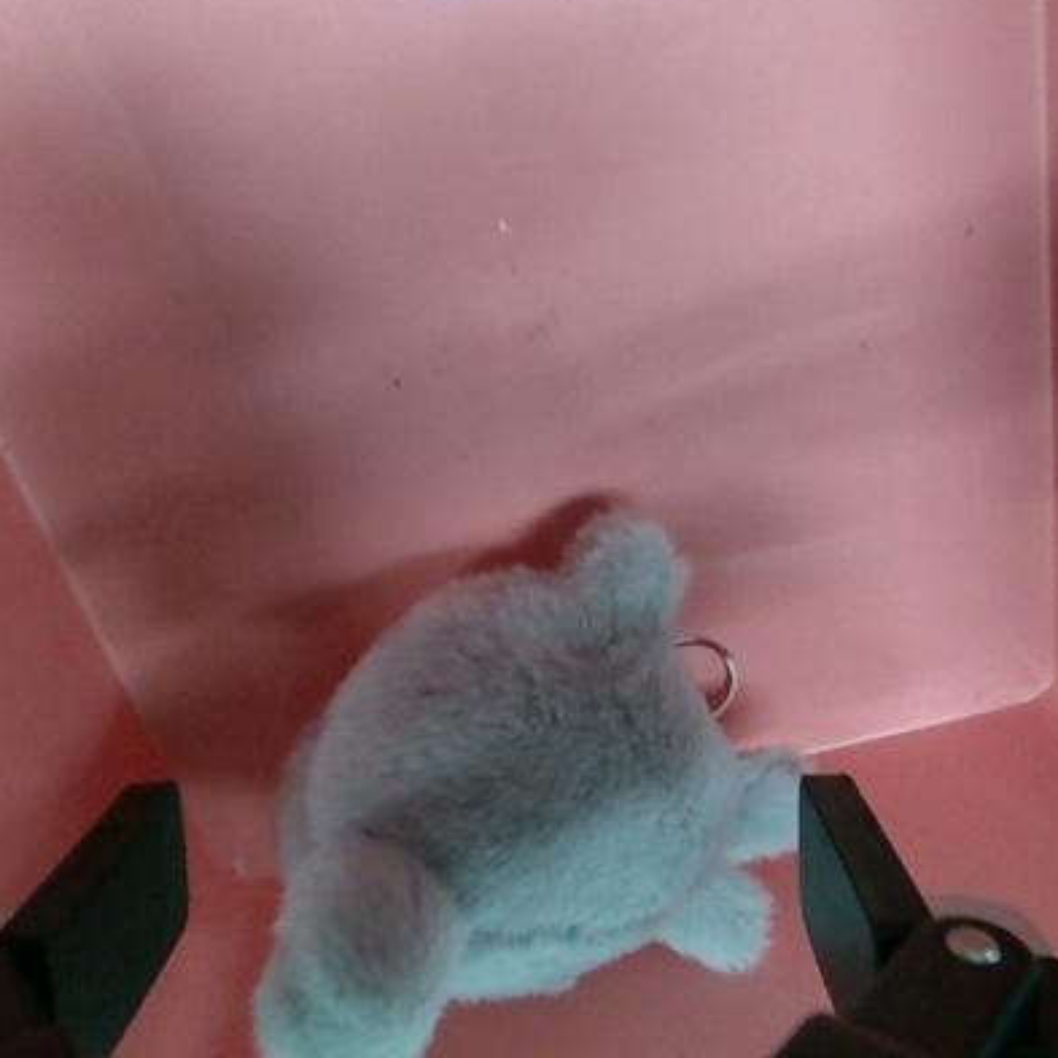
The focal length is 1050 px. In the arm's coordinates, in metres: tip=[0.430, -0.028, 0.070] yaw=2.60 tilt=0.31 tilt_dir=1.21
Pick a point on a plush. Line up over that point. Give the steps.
Plush: pixel (520, 803)
Where the gripper would land: (491, 751)
Gap right in the picture ≈ 0.005 m
Gap up in the picture ≈ -0.009 m
Picture right, in the arm's axes = (cos(yaw), sin(yaw)) = (cos(2.60), sin(2.60)) = (-0.857, 0.516)
Picture up, in the arm's axes = (-sin(yaw), cos(yaw)) = (-0.516, -0.857)
Move = gap right × picture right + gap up × picture up = 0.005 × (-0.857, 0.516) + (-0.009) × (-0.516, -0.857) = (0.000, 0.010) m
Goal = tip + move = (0.430, -0.028) + (0.000, 0.010) = (0.430, -0.018) m
Length of the move = √(0.000² + 0.010²) = 0.010 m
Lined up before moving (within 0.02 m)? 0.010 < 0.02, so yes
